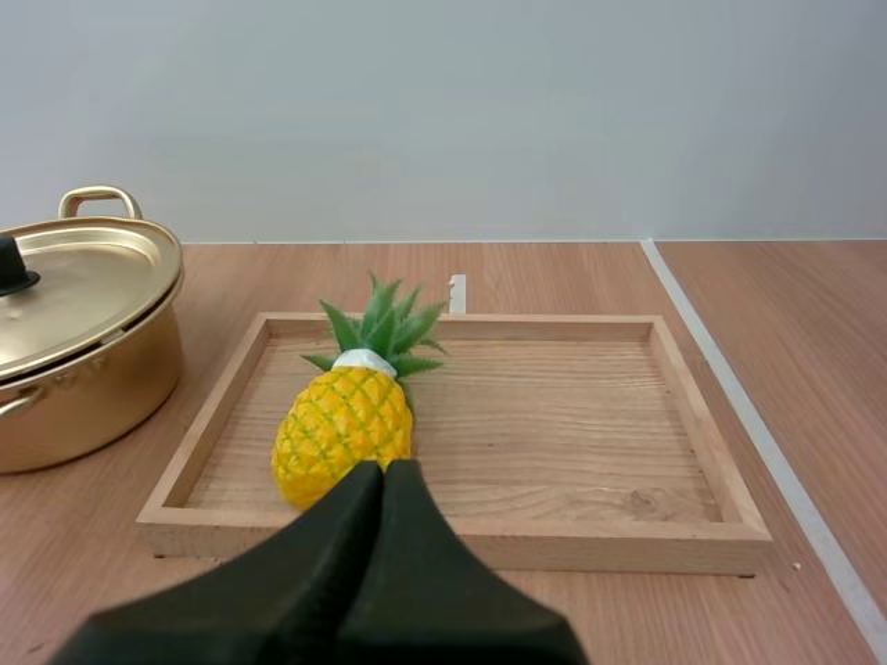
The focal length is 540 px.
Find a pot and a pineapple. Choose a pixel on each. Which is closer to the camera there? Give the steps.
Pot: at (90, 347), depth ≈ 24.7 cm
Pineapple: at (349, 419), depth ≈ 21.2 cm
Depths: 21.2 < 24.7
Closer to the camera: pineapple
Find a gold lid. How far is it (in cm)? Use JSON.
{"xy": [106, 269], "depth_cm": 30.4}
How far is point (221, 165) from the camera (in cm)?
44.2
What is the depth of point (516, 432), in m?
0.280
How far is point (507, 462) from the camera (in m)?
0.265
